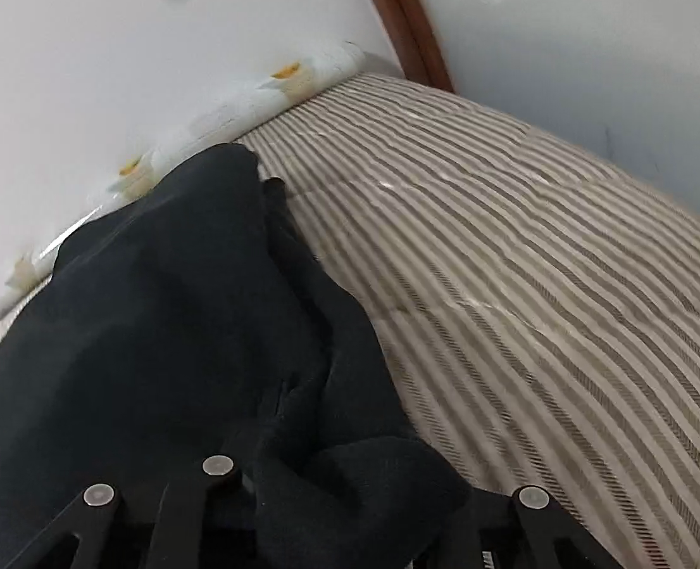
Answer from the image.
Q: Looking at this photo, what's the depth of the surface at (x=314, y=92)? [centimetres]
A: 45.0
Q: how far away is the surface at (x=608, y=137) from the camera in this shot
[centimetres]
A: 29.2
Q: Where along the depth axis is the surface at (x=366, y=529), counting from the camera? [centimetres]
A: 6.5
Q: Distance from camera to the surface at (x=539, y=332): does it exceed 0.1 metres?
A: yes
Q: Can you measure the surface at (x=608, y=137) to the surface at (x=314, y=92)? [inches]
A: 13.6
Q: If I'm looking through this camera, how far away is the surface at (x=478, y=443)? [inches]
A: 4.7
